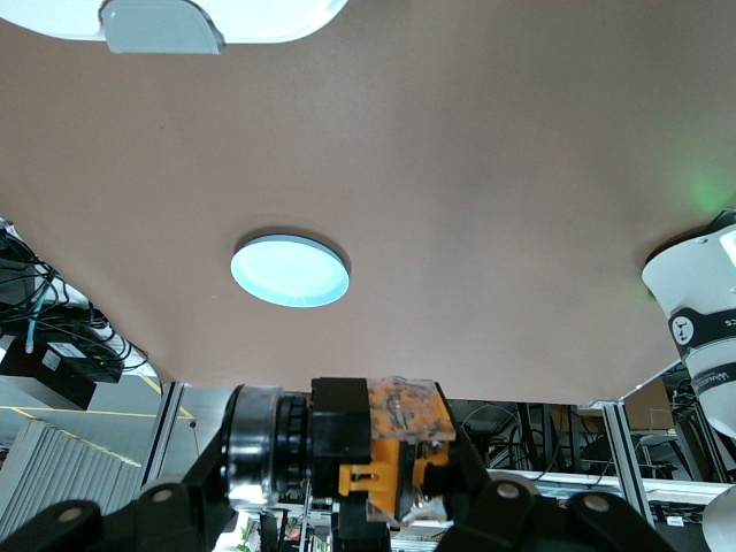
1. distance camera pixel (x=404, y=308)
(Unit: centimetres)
79.1 cm or so.
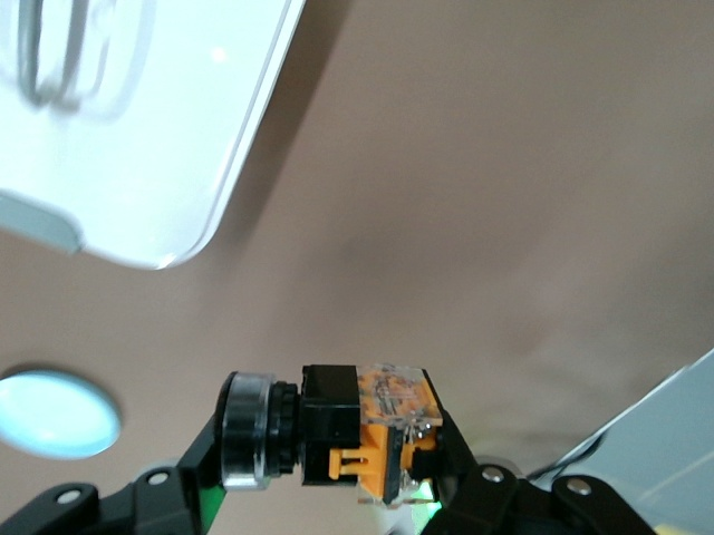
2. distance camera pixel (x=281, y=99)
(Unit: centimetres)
41.3 cm or so.
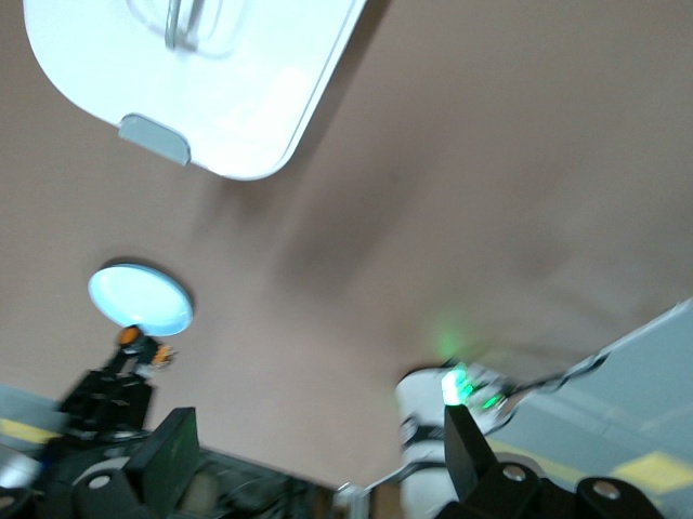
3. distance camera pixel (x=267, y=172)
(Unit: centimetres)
40.5 cm or so.
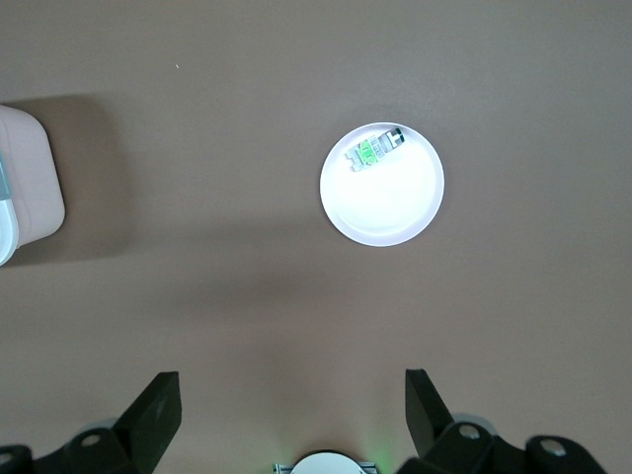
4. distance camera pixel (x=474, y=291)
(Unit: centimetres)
61.9 cm or so.
